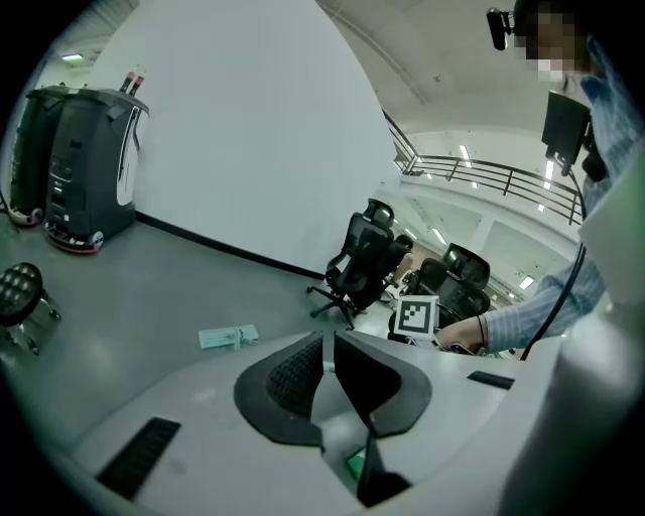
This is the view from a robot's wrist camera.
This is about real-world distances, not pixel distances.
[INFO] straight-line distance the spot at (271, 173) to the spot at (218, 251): 1.00 metres
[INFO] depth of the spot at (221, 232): 1.42 metres
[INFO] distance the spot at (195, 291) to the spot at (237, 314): 0.36 metres
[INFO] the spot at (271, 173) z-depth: 1.35 metres
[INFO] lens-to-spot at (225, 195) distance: 1.26 metres
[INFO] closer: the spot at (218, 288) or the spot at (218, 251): the spot at (218, 288)
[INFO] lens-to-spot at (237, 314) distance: 0.98 metres
